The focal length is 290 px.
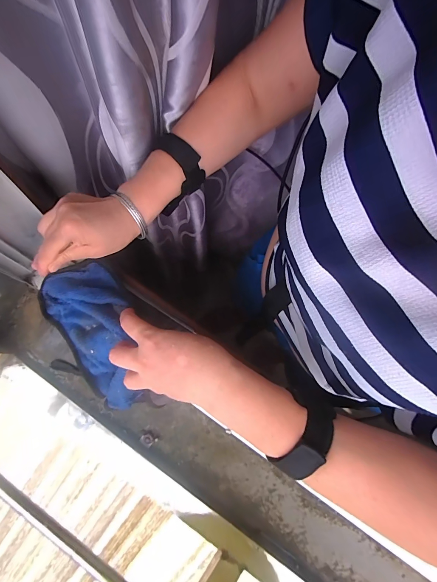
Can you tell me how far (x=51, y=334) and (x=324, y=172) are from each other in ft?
1.256

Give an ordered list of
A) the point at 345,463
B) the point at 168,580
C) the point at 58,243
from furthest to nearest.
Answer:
the point at 168,580, the point at 58,243, the point at 345,463

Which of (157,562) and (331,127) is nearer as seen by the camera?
(331,127)

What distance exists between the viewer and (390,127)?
171 millimetres

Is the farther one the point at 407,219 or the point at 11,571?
the point at 11,571

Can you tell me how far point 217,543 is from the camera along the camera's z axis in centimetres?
35.8

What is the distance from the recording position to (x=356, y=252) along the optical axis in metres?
0.200

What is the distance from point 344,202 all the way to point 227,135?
0.187 m

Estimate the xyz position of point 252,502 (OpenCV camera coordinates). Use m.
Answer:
(0.042, 0.282, 0.375)

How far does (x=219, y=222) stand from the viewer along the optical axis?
0.894 meters

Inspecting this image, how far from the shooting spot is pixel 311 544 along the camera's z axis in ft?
1.225

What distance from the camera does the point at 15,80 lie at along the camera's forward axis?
28.2cm

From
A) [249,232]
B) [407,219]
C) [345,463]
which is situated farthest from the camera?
[249,232]

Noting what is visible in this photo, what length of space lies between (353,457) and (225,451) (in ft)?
0.685

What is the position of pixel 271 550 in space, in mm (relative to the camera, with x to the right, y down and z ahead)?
(67, 340, 367)

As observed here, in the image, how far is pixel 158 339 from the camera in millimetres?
259

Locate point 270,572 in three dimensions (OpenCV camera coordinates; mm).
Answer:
(66, 369, 367)

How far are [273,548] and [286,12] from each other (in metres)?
0.586

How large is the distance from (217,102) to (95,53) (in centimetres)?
13.5

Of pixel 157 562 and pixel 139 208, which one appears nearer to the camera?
pixel 139 208

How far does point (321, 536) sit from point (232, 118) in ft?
1.706

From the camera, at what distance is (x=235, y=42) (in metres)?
0.369

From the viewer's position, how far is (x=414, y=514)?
0.191 meters
